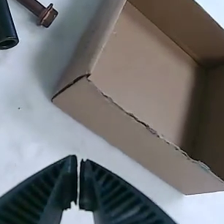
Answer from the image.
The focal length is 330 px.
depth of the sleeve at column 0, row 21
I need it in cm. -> about 21.7cm
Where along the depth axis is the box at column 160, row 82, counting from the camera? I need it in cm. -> about 31.7cm
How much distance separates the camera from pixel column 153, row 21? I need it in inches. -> about 13.3in
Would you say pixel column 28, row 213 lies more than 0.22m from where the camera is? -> no
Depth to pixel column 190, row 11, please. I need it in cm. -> about 32.4cm
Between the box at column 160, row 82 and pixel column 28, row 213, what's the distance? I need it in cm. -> about 23.9cm
